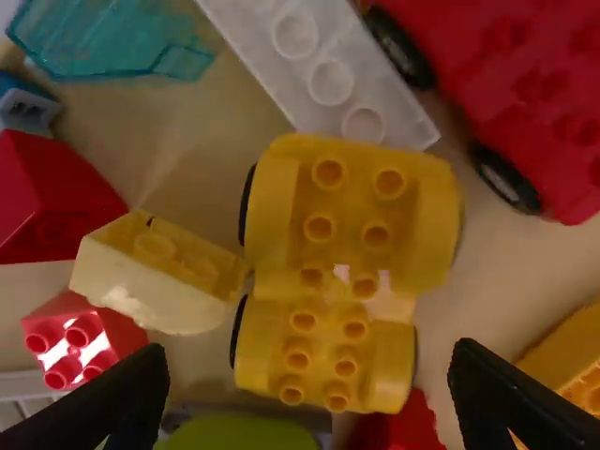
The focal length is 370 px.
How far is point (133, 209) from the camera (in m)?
0.136
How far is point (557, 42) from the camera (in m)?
0.086
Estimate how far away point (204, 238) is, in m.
0.138
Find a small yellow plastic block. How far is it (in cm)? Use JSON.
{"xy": [144, 267], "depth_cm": 10.6}
